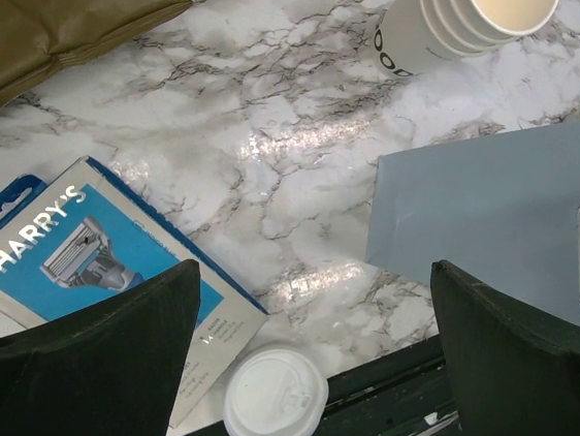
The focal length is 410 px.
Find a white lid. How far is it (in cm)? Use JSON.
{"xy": [276, 397], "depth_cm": 36.3}
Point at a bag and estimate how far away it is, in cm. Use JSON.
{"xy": [65, 14], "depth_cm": 26.2}
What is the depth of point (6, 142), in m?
0.298
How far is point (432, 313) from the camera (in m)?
0.442
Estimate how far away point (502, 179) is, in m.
0.252
